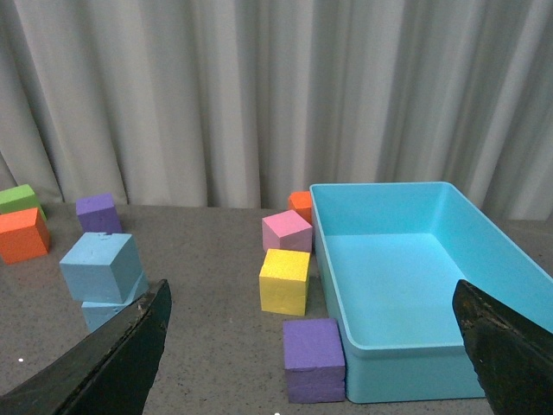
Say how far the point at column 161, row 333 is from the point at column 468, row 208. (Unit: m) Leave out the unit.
0.531

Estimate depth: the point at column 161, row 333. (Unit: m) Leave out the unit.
0.092

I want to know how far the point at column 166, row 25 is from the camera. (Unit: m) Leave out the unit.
0.542

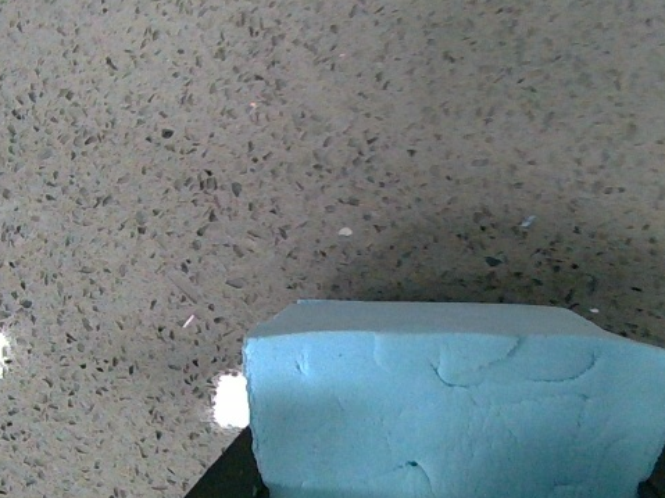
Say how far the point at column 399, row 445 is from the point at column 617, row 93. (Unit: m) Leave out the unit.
0.106

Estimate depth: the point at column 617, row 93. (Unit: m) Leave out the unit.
0.131

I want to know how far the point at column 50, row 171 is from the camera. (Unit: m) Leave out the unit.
0.158

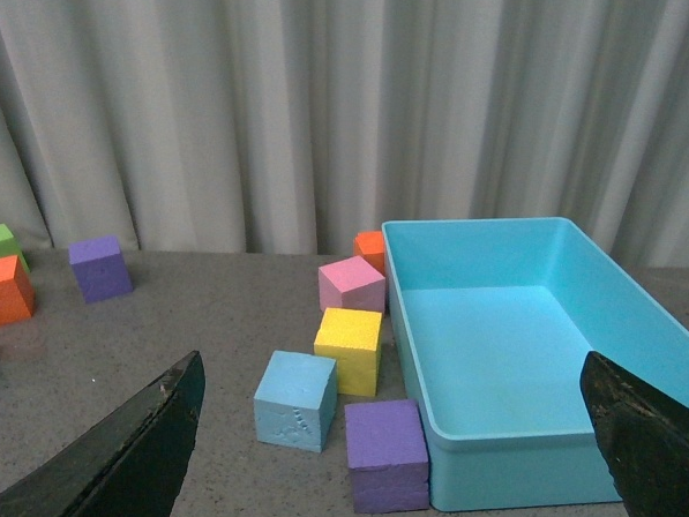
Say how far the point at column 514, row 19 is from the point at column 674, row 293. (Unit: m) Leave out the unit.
0.421

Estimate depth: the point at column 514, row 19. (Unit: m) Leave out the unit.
0.575

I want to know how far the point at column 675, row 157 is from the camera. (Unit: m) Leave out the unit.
0.648

